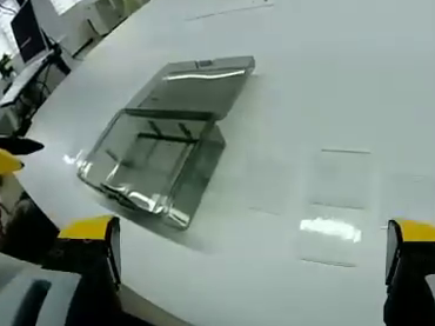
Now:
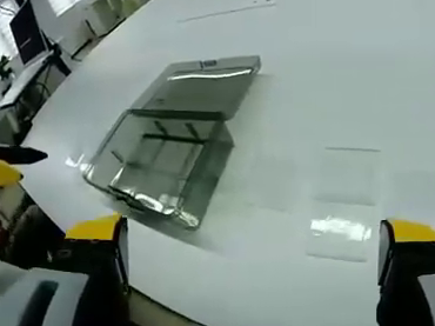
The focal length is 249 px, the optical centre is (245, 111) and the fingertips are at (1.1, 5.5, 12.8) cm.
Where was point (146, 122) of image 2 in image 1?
[140, 122]
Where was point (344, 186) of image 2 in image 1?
[335, 187]
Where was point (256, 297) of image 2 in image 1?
[246, 298]
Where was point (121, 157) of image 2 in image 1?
[115, 155]
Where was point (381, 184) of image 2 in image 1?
[373, 186]
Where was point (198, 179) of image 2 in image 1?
[187, 179]
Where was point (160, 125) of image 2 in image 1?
[154, 124]
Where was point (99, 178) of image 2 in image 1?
[93, 176]
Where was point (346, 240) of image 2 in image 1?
[337, 242]
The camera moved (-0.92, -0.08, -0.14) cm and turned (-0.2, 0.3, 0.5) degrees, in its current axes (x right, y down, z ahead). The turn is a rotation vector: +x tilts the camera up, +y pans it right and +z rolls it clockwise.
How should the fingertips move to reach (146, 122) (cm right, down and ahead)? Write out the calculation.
Match in image 1: (140, 122)
Lens distortion: small
Corrected for the turn = (140, 122) rotated by (0.2, -0.3, -0.5) degrees = (139, 122)
Disparity in x = 139 − 146 = -7 px, too small to triangulate
Depth ≈ 32.1 cm
Right of the camera ≈ -13.6 cm
Down from the camera ≈ 1.6 cm
From the fingertips = (right, down, depth) − fingertips = (-13.6, 1.6, 32.1) − (1.1, 5.5, 12.8) = (-14.7, -3.9, 19.3) cm
If I closed now, would that point be between the fingertips? no
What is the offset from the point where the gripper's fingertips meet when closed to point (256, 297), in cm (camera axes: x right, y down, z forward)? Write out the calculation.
Match in image 1: (246, 298)
Lens distortion: too large to triangulate
Depth ≈ 15.7 cm
Right of the camera ≈ 0.9 cm
Down from the camera ≈ 14.8 cm
From the fingertips = (right, down, depth) − fingertips = (0.9, 14.8, 15.7) − (1.1, 5.5, 12.8) = (-0.2, 9.3, 2.9) cm
If I closed now, would that point be between the fingertips? no
